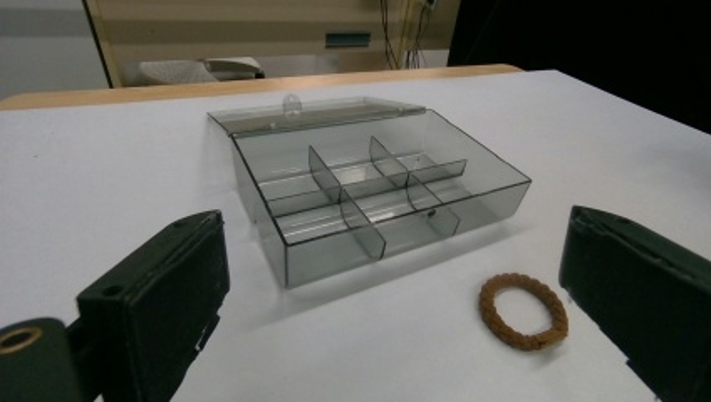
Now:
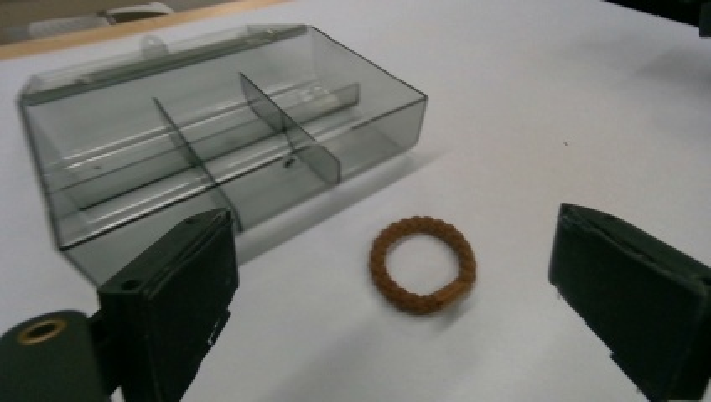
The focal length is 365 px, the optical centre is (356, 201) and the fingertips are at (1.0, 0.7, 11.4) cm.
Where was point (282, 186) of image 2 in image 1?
[404, 231]
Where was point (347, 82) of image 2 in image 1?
[457, 158]
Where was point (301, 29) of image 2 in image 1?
[421, 110]
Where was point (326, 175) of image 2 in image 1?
[439, 228]
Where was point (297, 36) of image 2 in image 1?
[417, 114]
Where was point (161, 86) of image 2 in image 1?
[313, 137]
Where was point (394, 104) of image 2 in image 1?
[501, 182]
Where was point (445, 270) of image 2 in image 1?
[540, 320]
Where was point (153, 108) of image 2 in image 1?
[304, 153]
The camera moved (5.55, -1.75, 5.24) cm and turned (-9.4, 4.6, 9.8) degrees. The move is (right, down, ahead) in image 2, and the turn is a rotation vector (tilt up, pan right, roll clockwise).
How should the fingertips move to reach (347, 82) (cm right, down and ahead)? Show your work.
In image 1: (457, 158)
Lens distortion: small
Without the rotation = (457, 158) rotated by (9.4, -4.6, -9.8) degrees = (415, 82)
Parallax in x = 415 − 347 = 68 px
Pixels from centre = 415 − 356 = 59 px
Depth = (focal length × move right − pixels from centre × move ahead) ÷ parallax = (365 × 5.55 − 59 × 5.24) ÷ 68 = (2025.75 − 309.16) ÷ 68 = 1716.59 ÷ 68 = 25.2 cm
Right of the camera = (x − centre x) × depth ÷ focal length = (347 − 356) × 25.2 ÷ 365 = -0.6 cm
Down from the camera = (y − centre y) × depth ÷ focal length = (82 − 201) × 25.2 ÷ 365 = -8.2 cm
Offset = (right, down, depth) − fingertips = (-0.6, -8.2, 25.2) − (1.0, 0.7, 11.4) = (-1.6, -8.9, 13.8) cm
Is that point where the fingertips would close? no
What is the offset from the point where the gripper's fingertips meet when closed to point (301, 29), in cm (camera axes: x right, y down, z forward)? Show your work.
In image 1: (421, 110)
Lens distortion: small
Without the rotation = (421, 110) rotated by (9.4, -4.6, -9.8) degrees = (372, 37)
Parallax in x = 372 − 301 = 71 px
Pixels from centre = 372 − 356 = 16 px
Depth = (focal length × move right − pixels from centre × move ahead) ÷ parallax = (365 × 5.55 − 16 × 5.24) ÷ 71 = (2025.75 − 83.84) ÷ 71 = 1941.91 ÷ 71 = 27.4 cm
Right of the camera ≈ -4.2 cm
Down from the camera ≈ -13.1 cm
Offset = (right, down, depth) − fingertips = (-4.2, -13.1, 27.4) − (1.0, 0.7, 11.4) = (-5.2, -13.8, 16.0) cm
Is that point where the fingertips would close? no
